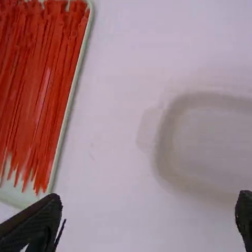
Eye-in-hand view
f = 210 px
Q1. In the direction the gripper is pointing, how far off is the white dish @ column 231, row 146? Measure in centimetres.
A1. 17.2

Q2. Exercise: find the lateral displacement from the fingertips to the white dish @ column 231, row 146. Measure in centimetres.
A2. 11.3 to the right

